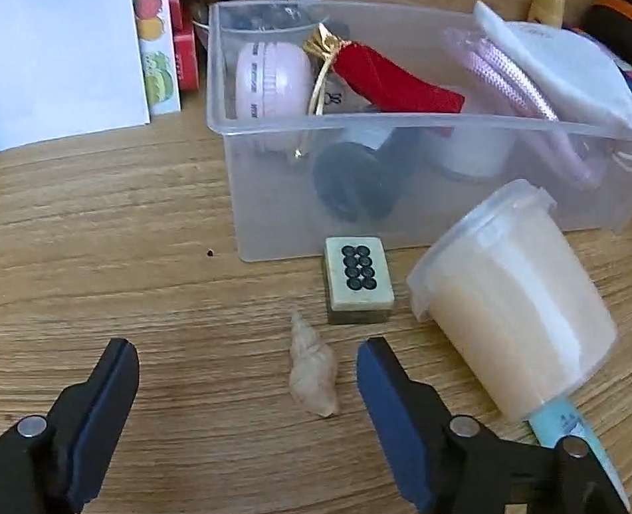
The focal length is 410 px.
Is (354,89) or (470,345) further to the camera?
(354,89)

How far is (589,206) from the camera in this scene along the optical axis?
20.1 centimetres

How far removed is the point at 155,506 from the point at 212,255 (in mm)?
111

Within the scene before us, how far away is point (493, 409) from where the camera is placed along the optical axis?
145mm

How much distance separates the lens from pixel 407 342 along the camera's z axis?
163 millimetres

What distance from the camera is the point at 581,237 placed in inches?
8.57

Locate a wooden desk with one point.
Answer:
(128, 237)

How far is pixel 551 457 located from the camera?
72 mm

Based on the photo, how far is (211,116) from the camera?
0.126 meters

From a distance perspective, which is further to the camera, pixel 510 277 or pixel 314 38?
pixel 314 38

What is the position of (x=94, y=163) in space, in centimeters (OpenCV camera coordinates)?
(-13.4, -5.8, 21.9)

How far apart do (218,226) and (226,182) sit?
1.33 inches

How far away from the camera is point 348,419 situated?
139mm

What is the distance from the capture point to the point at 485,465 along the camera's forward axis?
6.8cm

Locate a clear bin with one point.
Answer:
(414, 183)

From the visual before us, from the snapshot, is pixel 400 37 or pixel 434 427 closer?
pixel 434 427

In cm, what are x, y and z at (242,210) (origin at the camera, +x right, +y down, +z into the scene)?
(-2.8, -1.8, 15.5)

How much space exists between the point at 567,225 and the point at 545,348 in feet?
0.454

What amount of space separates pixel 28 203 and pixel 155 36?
0.131m
